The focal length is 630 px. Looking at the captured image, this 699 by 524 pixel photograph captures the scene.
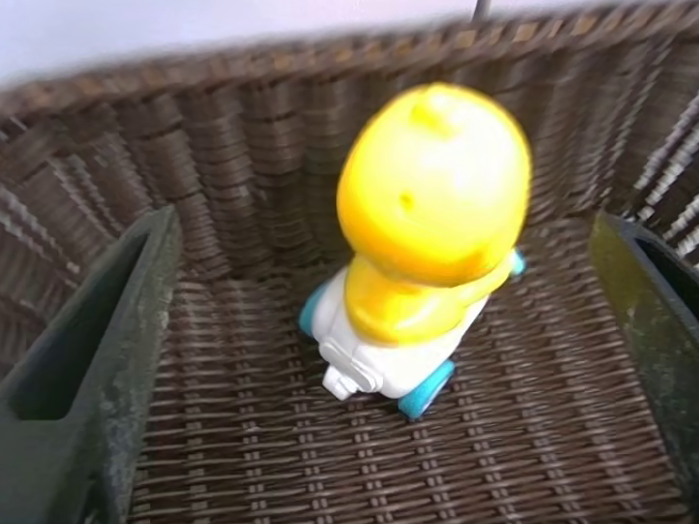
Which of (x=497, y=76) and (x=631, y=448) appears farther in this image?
(x=631, y=448)

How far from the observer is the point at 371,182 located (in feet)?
0.507

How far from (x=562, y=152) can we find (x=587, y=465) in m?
0.124

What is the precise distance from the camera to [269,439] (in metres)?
0.240

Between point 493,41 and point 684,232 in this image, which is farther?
point 684,232

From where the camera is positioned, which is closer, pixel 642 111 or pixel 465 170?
pixel 465 170

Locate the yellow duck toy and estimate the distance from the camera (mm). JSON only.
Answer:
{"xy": [432, 188], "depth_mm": 150}

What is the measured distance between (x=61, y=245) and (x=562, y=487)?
20.6 cm

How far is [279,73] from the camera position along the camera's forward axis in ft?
0.661

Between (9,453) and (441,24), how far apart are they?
0.188 m

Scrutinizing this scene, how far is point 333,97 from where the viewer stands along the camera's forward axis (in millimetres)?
212

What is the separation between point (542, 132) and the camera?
0.247 m

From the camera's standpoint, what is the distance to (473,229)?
154 millimetres

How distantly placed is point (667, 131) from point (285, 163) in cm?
15.2

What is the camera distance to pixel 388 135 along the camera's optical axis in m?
0.153

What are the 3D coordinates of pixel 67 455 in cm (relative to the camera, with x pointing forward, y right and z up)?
(7.3, -3.3, -2.3)

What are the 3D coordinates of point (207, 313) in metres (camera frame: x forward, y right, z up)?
(0.265, -0.060, -0.022)

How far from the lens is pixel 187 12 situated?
19.4 centimetres
